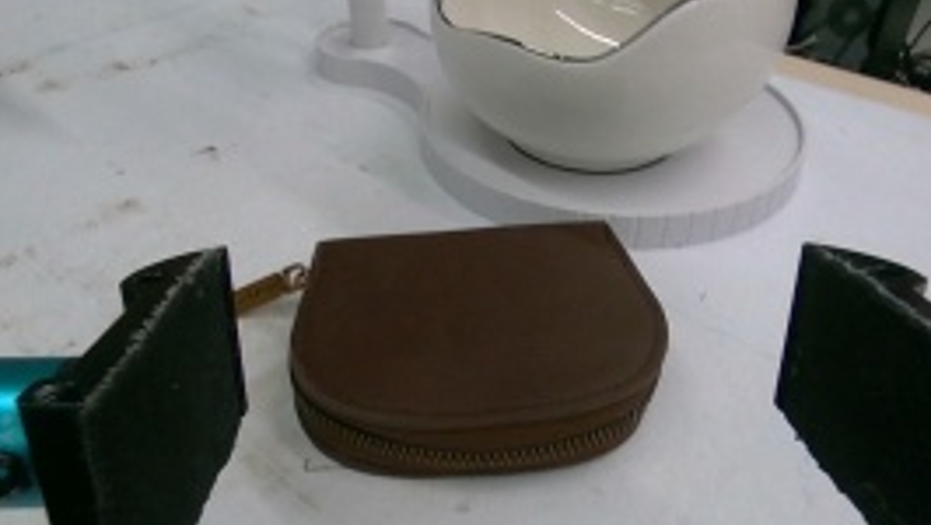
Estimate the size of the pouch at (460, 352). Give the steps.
True span ≈ 10.3 cm
Edges: (291, 365), (668, 337)
Span in pixels = √((668 − 291)² + (365 − 337)²) = 378 px
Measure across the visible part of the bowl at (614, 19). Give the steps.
True span ≈ 12.1 cm
Edges: (435, 43), (782, 43)
Span in pixels = 782 − 435 = 347 px
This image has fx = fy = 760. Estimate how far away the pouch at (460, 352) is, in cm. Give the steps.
Depth = focal length × true span / span in pixels = 760 × 10.3 / 378 = 20.7 cm
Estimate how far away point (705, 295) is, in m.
0.265
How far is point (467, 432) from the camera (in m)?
0.192
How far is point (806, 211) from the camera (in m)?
0.303
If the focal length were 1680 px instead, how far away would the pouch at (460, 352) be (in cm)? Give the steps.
Depth = focal length × true span / span in pixels = 1680 × 10.3 / 378 = 45.8 cm
